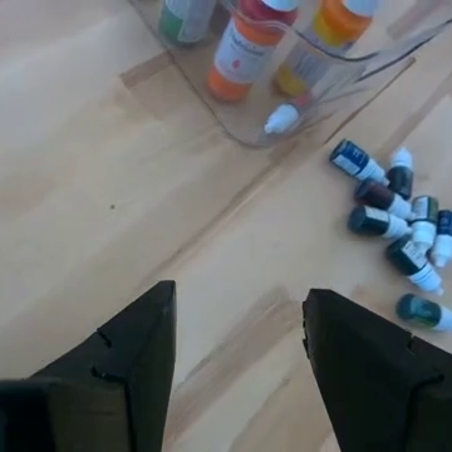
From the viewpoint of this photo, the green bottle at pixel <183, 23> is 292 mm away.
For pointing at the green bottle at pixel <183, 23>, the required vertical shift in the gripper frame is up.
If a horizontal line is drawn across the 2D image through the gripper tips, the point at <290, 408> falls below it.
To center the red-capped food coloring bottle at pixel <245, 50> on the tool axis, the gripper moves 13 mm right and 75 mm up.
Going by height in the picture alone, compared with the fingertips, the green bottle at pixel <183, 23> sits higher.
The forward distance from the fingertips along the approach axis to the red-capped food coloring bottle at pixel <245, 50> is 189 mm.
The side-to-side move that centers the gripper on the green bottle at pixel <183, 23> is 29 mm left.
